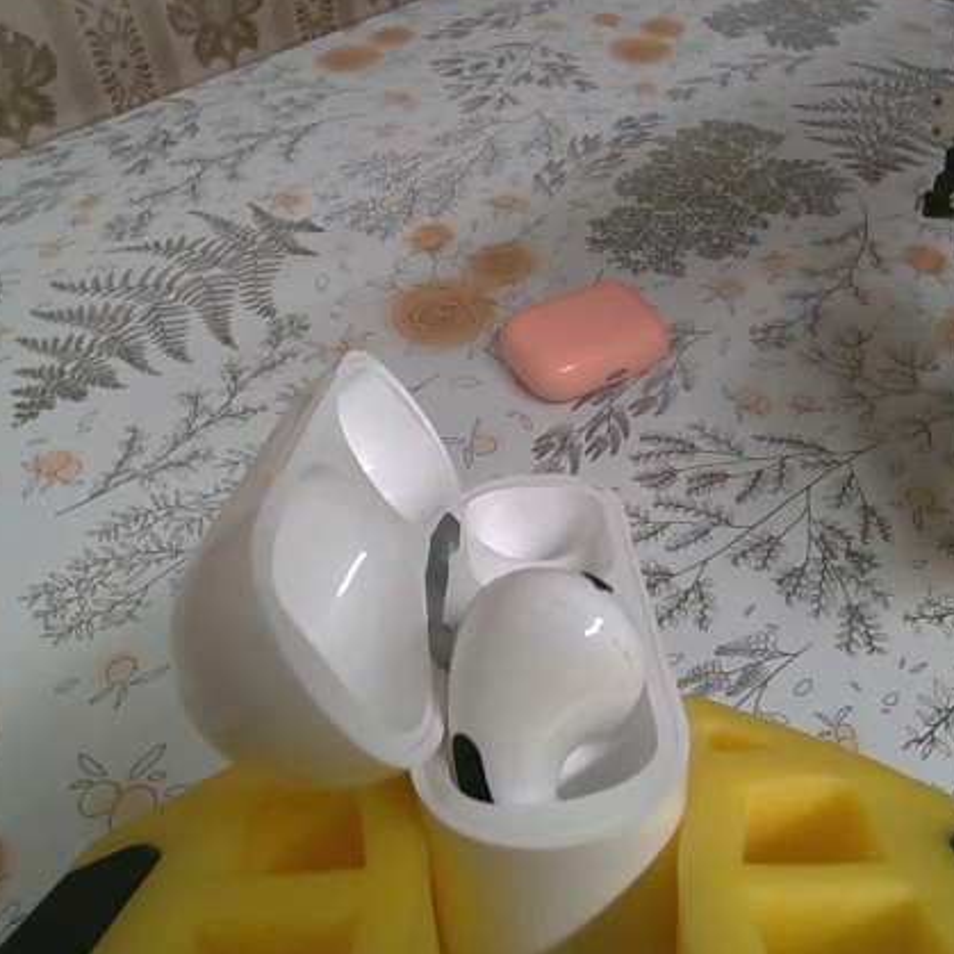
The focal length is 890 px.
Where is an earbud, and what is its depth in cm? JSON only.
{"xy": [547, 663], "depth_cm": 6.3}
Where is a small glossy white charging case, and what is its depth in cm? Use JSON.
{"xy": [315, 590], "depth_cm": 6.3}
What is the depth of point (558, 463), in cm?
30.7
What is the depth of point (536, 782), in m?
0.063
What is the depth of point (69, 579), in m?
0.273
